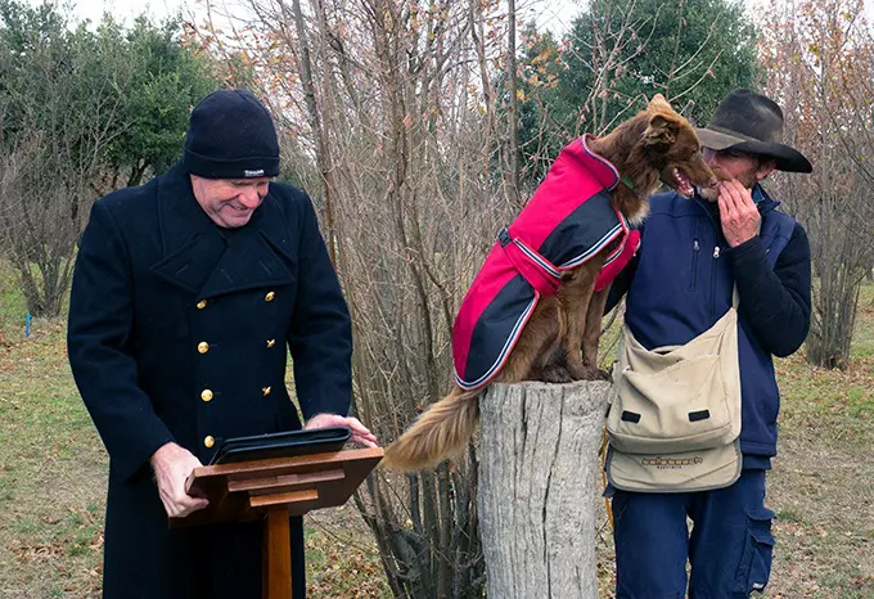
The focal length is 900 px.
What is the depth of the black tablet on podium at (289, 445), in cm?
215.8
